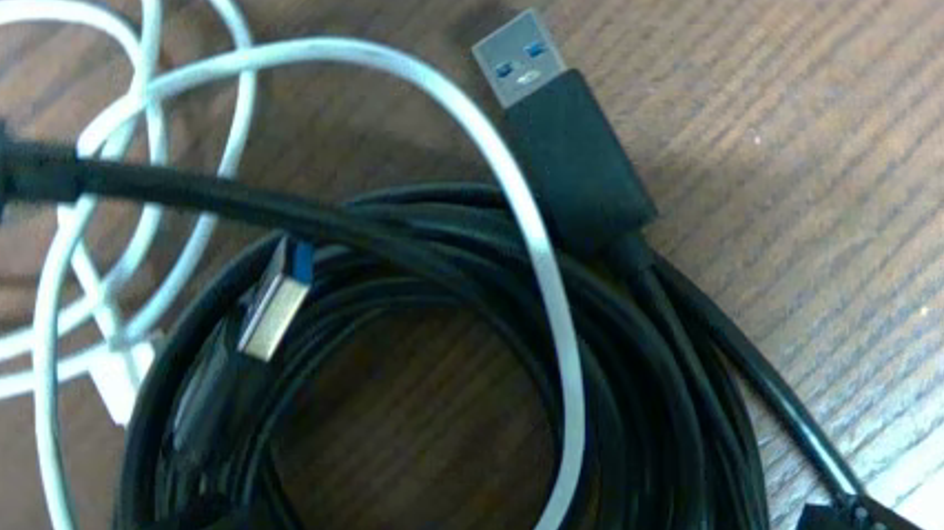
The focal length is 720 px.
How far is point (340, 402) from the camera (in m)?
0.137
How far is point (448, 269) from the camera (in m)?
0.107
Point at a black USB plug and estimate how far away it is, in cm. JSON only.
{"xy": [599, 207], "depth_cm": 11.3}
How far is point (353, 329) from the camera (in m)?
0.132
